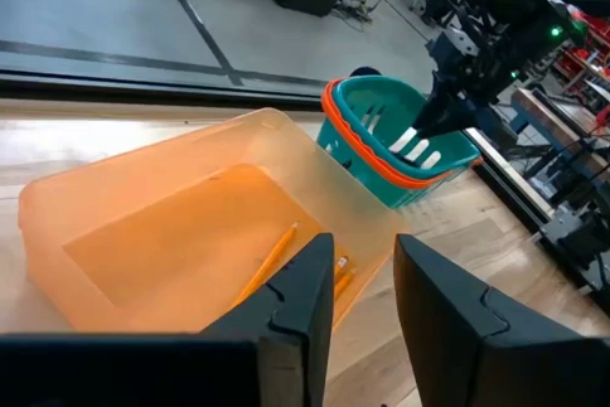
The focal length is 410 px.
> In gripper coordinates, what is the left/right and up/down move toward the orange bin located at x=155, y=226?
154 millimeters left, then 89 millimeters down
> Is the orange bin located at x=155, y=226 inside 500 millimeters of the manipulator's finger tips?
yes
